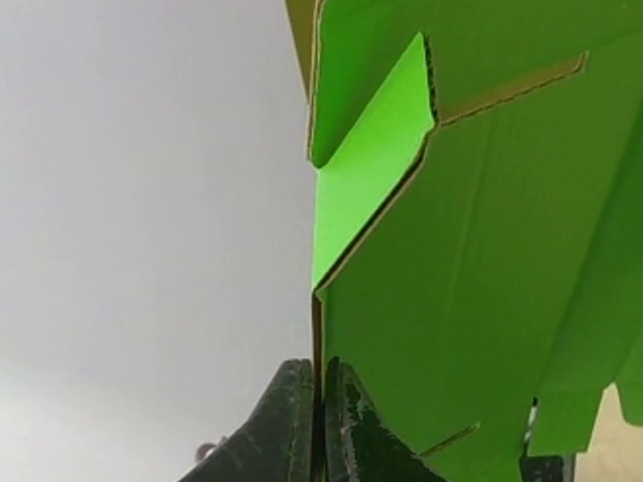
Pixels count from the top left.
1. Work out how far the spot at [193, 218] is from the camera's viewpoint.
Approx. 84.1 centimetres
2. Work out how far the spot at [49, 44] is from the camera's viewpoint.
Approx. 86.3 centimetres
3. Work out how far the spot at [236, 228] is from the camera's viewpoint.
Approx. 84.1 centimetres
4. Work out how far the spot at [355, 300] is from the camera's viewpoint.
Approx. 14.1 centimetres
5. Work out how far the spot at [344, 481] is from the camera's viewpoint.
Approx. 8.5 centimetres
